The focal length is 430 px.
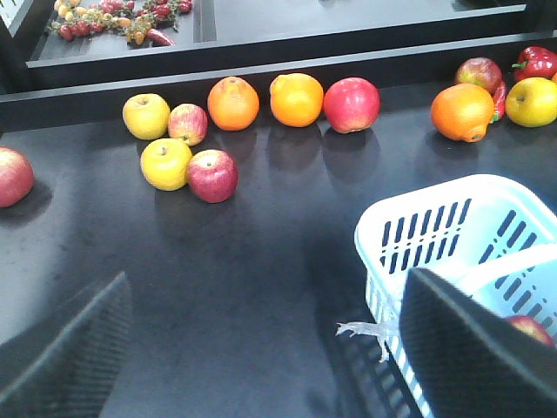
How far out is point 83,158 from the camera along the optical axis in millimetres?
757

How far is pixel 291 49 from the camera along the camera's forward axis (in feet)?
2.848

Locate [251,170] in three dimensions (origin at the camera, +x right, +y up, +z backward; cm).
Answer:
(-2.6, 3.6, -71.1)

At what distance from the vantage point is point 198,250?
609mm

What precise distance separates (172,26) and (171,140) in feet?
1.639

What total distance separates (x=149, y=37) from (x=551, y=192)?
2.814ft

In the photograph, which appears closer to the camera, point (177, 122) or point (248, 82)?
point (177, 122)

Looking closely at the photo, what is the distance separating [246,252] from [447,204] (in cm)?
27.0

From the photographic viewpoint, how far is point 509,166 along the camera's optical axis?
67.6 cm

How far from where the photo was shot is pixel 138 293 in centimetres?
56.7

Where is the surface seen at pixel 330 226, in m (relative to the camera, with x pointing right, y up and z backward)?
(0.092, -0.051, -0.623)

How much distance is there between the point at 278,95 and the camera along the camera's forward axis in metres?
0.726

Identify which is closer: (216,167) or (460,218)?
(460,218)

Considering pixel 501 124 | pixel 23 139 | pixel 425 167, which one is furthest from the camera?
pixel 23 139

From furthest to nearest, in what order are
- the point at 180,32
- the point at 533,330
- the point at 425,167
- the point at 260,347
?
the point at 180,32
the point at 425,167
the point at 260,347
the point at 533,330

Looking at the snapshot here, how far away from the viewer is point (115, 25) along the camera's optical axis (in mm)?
1038

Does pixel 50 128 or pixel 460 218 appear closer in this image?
pixel 460 218

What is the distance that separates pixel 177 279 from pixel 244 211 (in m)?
0.143

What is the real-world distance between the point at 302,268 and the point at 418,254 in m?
0.149

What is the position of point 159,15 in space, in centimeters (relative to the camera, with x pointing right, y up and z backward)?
(-25.7, 42.7, -104.5)

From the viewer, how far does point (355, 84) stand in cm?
69.8

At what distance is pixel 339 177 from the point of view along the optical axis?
68.7cm

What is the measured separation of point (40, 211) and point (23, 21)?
0.552m
